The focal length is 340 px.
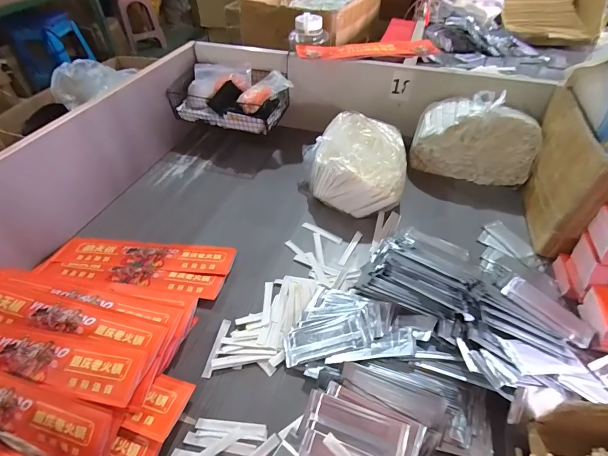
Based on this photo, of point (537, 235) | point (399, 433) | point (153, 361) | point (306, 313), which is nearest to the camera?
point (399, 433)

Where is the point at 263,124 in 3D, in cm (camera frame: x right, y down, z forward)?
(-9.7, -24.7, 81.5)

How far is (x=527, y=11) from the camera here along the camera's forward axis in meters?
1.493

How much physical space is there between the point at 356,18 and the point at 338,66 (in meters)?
0.293

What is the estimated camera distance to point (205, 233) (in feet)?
2.406

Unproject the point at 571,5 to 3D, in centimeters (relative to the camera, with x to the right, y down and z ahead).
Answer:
(113.1, -93.8, 144.0)

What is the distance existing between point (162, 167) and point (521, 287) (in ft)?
2.622

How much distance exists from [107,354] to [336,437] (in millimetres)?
323

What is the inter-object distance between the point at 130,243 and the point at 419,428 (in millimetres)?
600

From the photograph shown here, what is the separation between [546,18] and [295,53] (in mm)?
1292

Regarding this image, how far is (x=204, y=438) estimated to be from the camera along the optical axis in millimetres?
439

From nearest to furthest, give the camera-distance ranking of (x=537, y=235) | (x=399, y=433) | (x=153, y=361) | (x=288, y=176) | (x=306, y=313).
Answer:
(x=399, y=433)
(x=153, y=361)
(x=306, y=313)
(x=537, y=235)
(x=288, y=176)

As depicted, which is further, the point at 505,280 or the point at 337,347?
the point at 505,280

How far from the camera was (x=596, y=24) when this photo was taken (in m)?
1.307

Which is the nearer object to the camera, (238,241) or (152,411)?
(152,411)

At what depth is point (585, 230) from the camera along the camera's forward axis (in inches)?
22.58

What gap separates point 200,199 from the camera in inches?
30.50

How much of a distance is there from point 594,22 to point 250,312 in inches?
66.86

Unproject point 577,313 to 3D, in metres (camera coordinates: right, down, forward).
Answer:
(0.453, 0.142, 0.566)

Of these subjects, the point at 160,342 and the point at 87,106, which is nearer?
the point at 160,342

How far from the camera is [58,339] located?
0.489m

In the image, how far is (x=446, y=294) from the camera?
1.627ft

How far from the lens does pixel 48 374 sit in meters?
0.460
